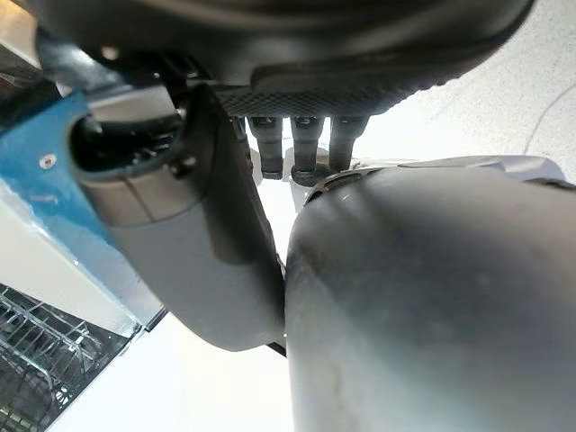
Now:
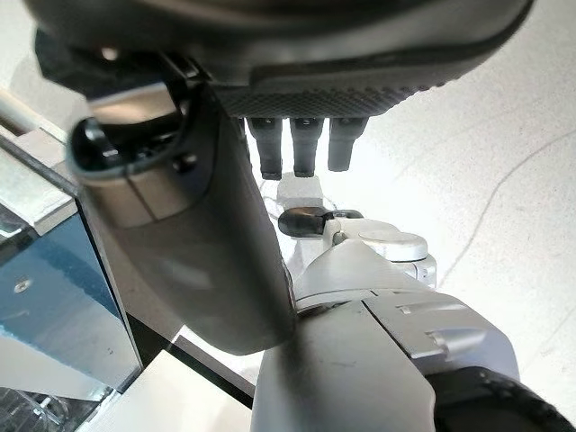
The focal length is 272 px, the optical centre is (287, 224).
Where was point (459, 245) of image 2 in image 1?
hidden
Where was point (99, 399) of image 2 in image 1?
[129, 335]
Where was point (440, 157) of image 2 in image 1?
[465, 98]
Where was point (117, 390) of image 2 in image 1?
[145, 327]
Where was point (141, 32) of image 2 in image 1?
on the gripper
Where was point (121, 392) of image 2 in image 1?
[149, 330]
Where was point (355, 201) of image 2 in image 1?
[371, 148]
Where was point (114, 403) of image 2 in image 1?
[143, 341]
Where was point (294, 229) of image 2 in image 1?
[308, 179]
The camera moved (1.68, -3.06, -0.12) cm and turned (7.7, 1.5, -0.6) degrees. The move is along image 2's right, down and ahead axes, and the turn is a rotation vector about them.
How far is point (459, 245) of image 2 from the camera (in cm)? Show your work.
Match in image 1: hidden, so can't triangulate
Depth by eye ≈ 63.2 cm
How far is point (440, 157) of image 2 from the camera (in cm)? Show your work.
Match in image 1: (465, 98)
Lens distortion: small
With the camera's turn undone = (465, 98) rotated by (-7.7, -1.5, 0.6) degrees = (448, 143)
Shift in y = 143 - 157 = -14 px
Pixels from centre = 143 - 224 = -81 px
Depth = (focal length * move down - pixels from centre * move ahead) / shift = (272 * (-3.06) - (-81) * (-0.12)) / (-14) = (-832.32 - 9.72) / (-14) = -842.04 / (-14) = 60.1 cm
